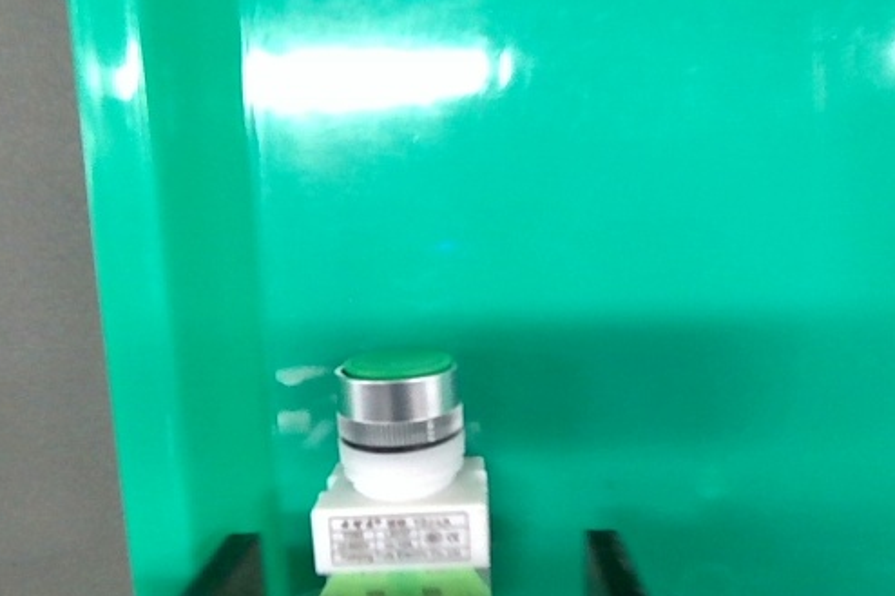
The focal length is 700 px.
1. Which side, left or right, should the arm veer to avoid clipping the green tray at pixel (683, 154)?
left
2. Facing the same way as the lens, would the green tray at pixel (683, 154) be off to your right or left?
right
